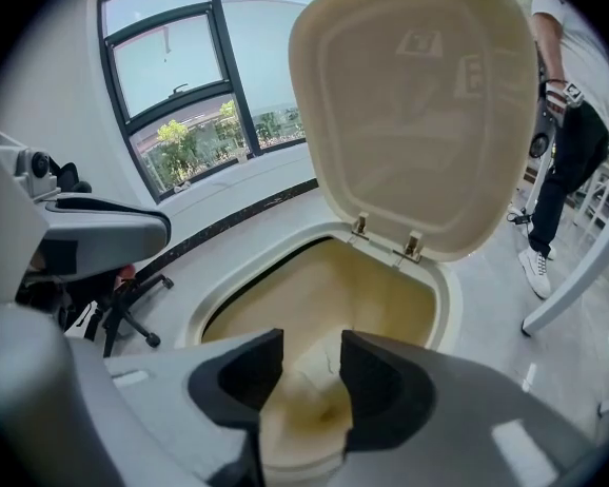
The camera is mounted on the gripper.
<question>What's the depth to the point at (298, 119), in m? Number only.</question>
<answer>1.38</answer>
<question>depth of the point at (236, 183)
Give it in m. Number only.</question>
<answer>1.10</answer>
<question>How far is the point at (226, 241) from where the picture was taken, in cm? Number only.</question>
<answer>107</answer>
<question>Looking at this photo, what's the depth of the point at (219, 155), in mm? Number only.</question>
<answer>1206</answer>
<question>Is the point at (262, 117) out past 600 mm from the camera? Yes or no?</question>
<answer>yes</answer>
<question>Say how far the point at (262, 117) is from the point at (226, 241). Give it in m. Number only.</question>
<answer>1.14</answer>
